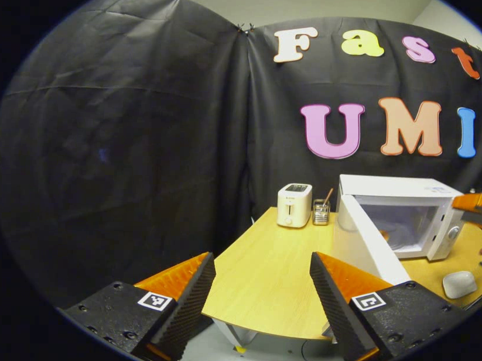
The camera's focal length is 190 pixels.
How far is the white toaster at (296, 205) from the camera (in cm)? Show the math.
Actual span ~ 13.6 cm
Edge pixels: (277, 205), (311, 206)
Span in the image = sqrt((311 - 277)**2 + (206 - 205)**2) = 34 px
Distance = focal length * actual span / span in the image = 190 * 13.6 / 34 = 76.0 cm
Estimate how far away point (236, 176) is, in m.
0.921
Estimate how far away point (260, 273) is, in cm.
45.0
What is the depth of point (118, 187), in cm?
42.2
